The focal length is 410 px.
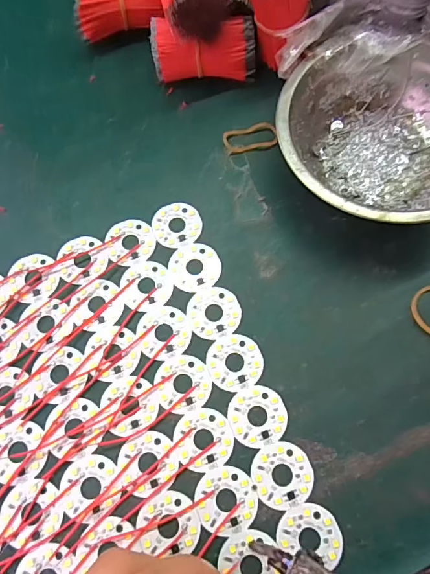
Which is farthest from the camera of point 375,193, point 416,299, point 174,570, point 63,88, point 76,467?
point 63,88

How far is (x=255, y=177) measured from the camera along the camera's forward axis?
10.58 inches

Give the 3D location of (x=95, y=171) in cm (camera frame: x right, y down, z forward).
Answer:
(-7.9, -7.7, 27.2)

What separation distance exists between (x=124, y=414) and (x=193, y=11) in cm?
23.9

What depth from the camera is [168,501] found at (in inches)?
8.11

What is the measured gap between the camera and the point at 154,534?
0.201m

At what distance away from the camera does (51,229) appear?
10.16 inches

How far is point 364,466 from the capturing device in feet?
0.686

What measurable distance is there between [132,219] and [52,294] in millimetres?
67

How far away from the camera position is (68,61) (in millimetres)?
304

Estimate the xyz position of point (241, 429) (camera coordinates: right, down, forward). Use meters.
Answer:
(0.014, 0.075, 0.216)

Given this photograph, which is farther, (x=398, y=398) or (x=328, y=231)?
(x=328, y=231)

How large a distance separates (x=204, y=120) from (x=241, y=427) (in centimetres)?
20.4

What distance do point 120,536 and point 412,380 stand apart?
17.0cm

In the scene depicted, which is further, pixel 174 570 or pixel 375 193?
pixel 375 193

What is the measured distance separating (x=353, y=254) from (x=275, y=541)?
16.2cm

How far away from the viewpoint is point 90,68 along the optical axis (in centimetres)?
30.2

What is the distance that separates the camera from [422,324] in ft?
0.758

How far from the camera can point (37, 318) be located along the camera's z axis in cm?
24.0

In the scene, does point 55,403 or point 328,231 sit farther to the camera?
point 328,231

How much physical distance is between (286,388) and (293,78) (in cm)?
18.1

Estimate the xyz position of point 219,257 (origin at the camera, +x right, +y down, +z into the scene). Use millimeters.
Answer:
(3, -18, 250)

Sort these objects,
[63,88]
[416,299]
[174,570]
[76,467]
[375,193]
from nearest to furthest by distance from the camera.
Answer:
1. [174,570]
2. [76,467]
3. [416,299]
4. [375,193]
5. [63,88]
